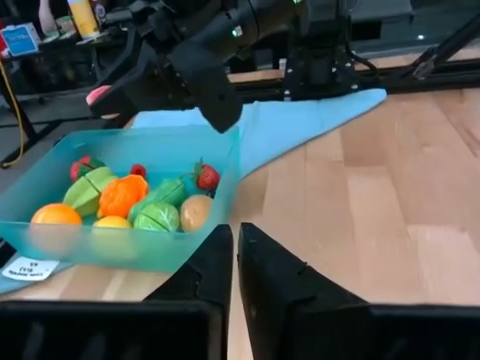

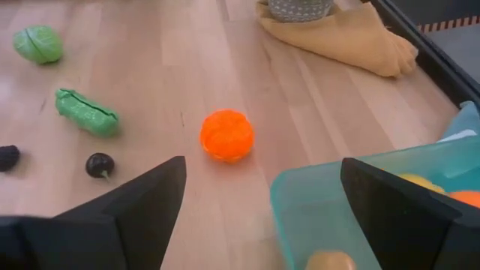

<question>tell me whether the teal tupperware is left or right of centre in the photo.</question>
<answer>right</answer>
